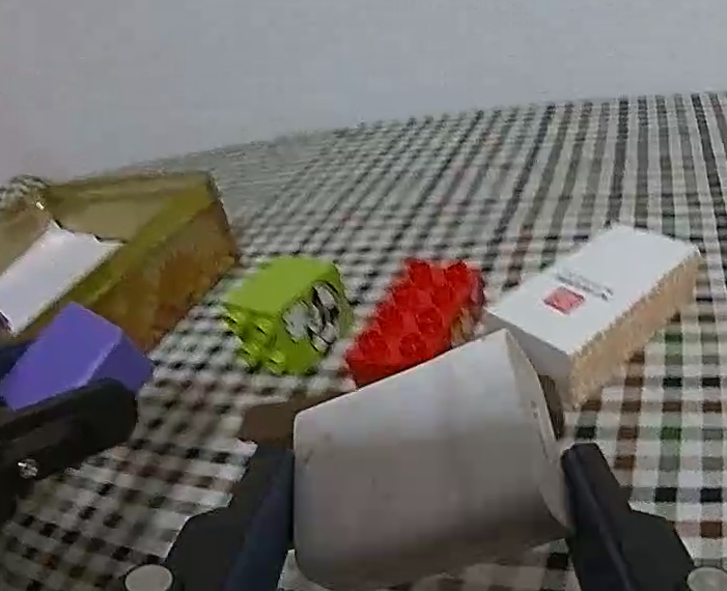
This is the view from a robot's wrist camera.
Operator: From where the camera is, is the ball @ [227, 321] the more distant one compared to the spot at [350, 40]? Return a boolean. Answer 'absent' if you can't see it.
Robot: absent
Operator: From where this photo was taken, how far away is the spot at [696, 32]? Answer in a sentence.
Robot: It's roughly 37.8 centimeters from the lens.
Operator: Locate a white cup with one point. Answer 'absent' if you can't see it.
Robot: [427, 476]
